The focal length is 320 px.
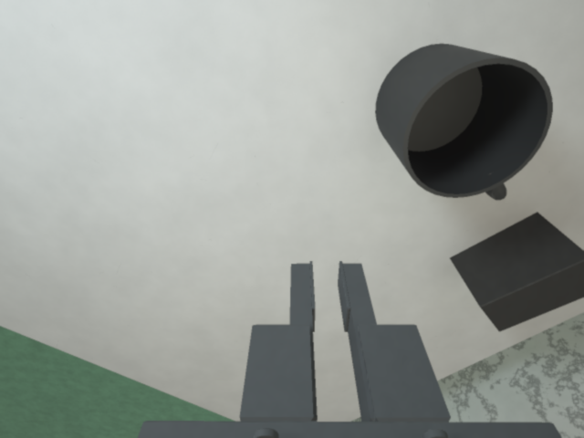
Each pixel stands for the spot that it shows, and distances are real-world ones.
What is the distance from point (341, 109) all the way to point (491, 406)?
606mm

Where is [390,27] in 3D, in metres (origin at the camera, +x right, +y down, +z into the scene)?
(0.076, -0.148, 0.245)

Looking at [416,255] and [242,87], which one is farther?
[416,255]

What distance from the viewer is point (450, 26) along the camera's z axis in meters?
0.244

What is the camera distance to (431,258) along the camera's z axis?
1.228ft

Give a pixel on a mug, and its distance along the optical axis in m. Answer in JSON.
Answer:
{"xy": [464, 119], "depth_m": 0.280}

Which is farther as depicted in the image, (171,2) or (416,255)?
(416,255)

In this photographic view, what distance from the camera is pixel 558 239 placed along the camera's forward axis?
30.3 cm

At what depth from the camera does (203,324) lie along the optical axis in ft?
1.453

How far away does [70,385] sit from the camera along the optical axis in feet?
6.418

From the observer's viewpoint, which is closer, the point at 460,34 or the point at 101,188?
the point at 460,34

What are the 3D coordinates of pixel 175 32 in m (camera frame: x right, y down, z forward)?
(-0.091, -0.146, 0.248)

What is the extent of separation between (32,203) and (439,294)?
1.582 feet

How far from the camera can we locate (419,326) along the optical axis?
443 mm

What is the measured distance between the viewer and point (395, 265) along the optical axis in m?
0.380

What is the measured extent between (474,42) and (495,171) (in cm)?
10.6

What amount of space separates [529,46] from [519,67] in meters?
0.099

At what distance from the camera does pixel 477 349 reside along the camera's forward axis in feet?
1.545

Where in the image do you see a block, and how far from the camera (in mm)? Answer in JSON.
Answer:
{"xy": [523, 271], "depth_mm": 305}
